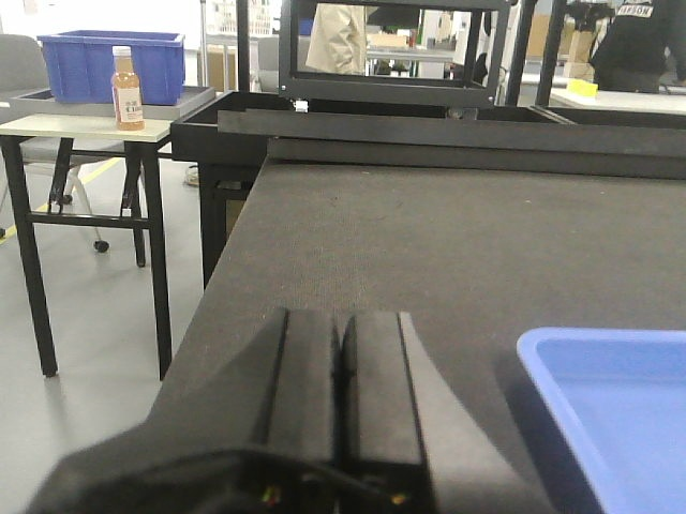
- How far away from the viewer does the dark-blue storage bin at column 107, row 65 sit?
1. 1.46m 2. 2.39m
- 1. 1.46m
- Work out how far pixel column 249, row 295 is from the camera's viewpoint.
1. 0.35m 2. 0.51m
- 2. 0.51m
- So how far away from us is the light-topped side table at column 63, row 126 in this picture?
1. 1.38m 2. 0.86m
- 1. 1.38m
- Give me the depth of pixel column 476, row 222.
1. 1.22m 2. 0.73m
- 2. 0.73m
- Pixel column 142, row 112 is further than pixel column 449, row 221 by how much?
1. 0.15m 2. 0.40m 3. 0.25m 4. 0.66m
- 4. 0.66m
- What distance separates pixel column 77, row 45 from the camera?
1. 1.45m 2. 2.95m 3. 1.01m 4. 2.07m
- 1. 1.45m
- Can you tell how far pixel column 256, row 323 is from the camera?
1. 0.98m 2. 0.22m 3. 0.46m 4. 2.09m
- 3. 0.46m
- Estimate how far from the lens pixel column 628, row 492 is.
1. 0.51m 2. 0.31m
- 2. 0.31m
